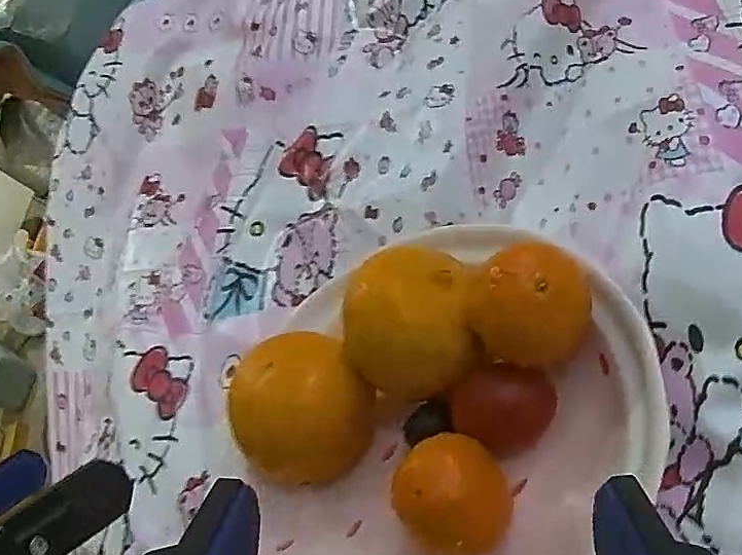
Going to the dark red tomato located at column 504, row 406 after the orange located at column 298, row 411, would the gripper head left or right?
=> Right.
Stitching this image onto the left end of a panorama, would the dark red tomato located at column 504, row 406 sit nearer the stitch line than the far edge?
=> Yes.
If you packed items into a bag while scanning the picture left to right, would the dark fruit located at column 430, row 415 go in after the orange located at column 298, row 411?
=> Yes.
